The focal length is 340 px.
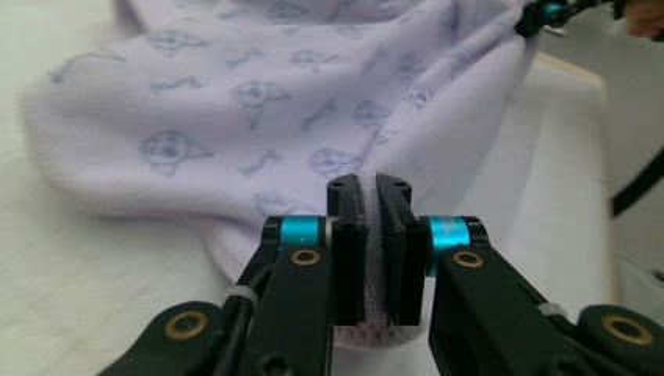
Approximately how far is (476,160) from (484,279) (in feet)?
0.588

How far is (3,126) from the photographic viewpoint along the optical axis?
172mm

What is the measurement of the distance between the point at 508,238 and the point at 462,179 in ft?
0.148

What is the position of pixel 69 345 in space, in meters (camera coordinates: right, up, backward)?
(-0.087, -0.052, -0.112)

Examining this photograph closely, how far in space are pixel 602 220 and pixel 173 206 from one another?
24.0 cm

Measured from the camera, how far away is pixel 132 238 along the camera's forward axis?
0.466ft

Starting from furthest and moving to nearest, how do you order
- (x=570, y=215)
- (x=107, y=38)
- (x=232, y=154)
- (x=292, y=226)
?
1. (x=107, y=38)
2. (x=570, y=215)
3. (x=232, y=154)
4. (x=292, y=226)

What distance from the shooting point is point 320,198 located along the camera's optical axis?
0.501 ft

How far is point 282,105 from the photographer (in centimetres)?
17.0

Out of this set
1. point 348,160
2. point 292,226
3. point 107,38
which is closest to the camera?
point 292,226

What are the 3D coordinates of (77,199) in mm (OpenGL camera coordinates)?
(-87, -4, -115)

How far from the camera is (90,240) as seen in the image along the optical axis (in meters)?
0.138

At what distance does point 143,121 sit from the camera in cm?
12.8

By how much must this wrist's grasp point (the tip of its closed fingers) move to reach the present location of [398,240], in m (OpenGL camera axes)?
(0.006, -0.005, 0.035)

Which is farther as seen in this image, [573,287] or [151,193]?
[573,287]

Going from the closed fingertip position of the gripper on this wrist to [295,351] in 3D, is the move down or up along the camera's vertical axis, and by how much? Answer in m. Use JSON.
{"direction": "down", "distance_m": 0.016}

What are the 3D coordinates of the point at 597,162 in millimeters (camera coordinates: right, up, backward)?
(199, 19, -254)

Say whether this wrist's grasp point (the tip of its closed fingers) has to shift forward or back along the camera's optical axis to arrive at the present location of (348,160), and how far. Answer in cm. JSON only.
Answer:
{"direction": "forward", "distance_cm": 6.4}

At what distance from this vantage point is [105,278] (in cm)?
12.9

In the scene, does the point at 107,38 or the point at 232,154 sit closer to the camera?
the point at 232,154

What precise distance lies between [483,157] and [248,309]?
20.9 cm

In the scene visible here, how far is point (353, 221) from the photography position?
81mm

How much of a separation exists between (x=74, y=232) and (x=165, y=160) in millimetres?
52

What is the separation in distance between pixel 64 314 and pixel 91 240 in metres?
0.031

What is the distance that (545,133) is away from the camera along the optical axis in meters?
0.269

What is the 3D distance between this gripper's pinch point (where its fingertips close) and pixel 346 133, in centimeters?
8.4

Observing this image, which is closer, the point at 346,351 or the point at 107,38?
the point at 346,351
